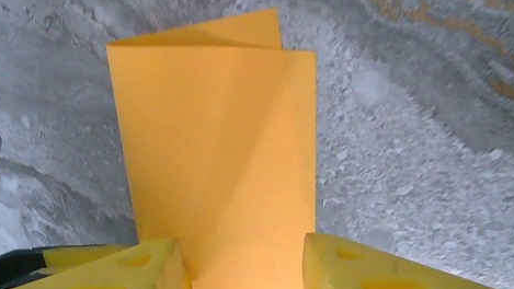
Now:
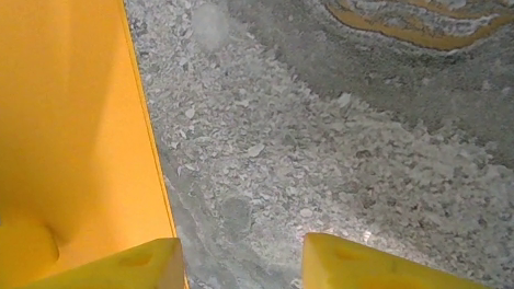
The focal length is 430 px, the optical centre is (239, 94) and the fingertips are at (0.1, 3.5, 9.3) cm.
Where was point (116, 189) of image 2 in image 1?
[256, 216]
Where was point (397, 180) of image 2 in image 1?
out of view
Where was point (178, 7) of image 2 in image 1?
[339, 69]
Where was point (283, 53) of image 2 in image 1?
[439, 113]
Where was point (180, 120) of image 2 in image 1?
[330, 161]
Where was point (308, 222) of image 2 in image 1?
[452, 253]
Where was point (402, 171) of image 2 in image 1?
out of view
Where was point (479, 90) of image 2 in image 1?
out of view
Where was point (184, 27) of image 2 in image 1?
[344, 86]
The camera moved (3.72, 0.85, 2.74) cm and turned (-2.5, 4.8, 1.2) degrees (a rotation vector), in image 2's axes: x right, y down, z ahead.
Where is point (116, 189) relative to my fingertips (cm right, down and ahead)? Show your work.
Same point in image 1: (256, 216)
Lens distortion: small
With the camera's turn undone = (256, 216) rotated by (2.5, -4.8, -1.2) degrees = (222, 196)
Shift in x = 222 - 116 = 106 px
Pixels from centre = 222 - 239 = -17 px
Depth = (focal length * move right - pixels from centre * move ahead) / shift = (430 * 3.72 - (-17) * 2.74) / 106 = (1599.6 - (-46.58)) / 106 = 1646.18 / 106 = 15.5 cm
Right of the camera = (x - centre x) * depth / focal length = (116 - 239) * 15.5 / 430 = -4.4 cm
Down from the camera = (y - centre y) * depth / focal length = (189 - 94) * 15.5 / 430 = 3.4 cm
From the fingertips = (right, down, depth) - fingertips = (-4.4, 3.4, 15.5) - (0.1, 3.5, 9.3) = (-4.5, -0.1, 6.2) cm
Between the fingers? no
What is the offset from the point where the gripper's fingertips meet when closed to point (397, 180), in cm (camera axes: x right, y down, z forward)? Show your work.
Same point in image 1: out of view, so can't triangulate
Depth: about 9.3 cm
Right of the camera = (x - centre x) * depth / focal length = (397 - 239) * 9.3 / 430 = 3.4 cm
Down from the camera = (y - centre y) * depth / focal length = (180 - 94) * 9.3 / 430 = 1.9 cm
From the fingertips = (right, down, depth) - fingertips = (3.4, 1.9, 9.3) - (0.1, 3.5, 9.3) = (3.3, -1.6, 0.0) cm
Between the fingers? maybe
